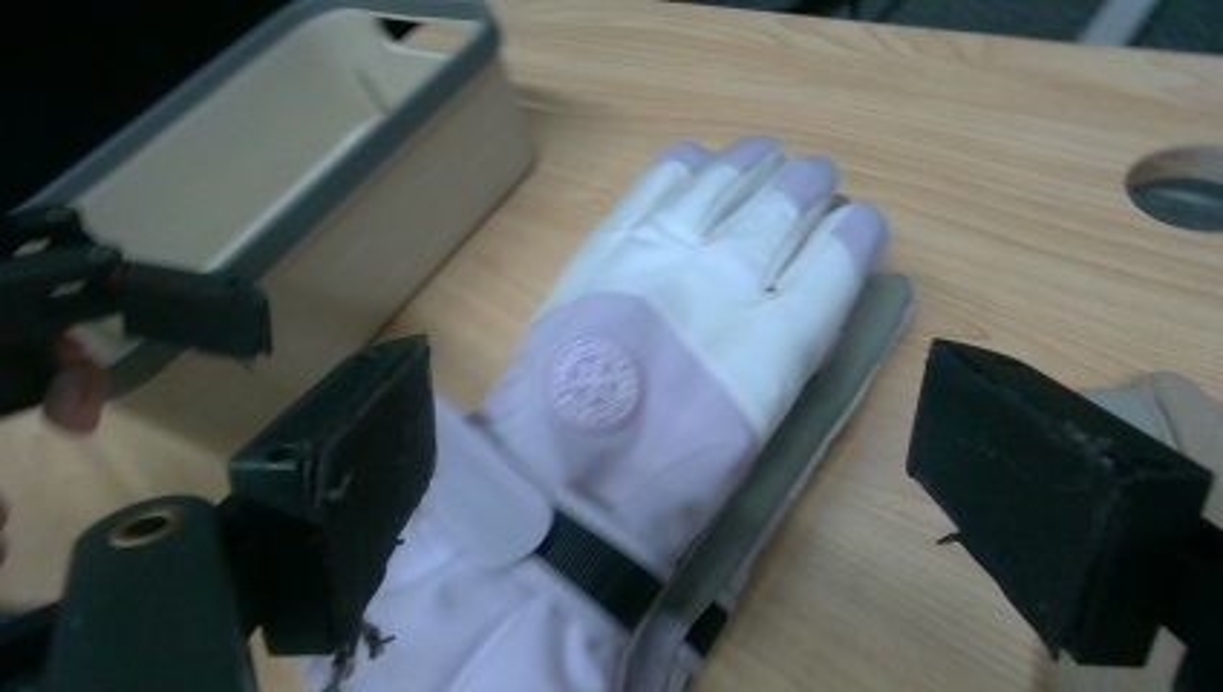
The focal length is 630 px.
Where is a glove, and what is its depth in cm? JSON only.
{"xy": [676, 341], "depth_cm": 19.5}
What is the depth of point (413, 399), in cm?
8.6
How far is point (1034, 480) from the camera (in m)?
0.071
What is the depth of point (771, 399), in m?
0.183
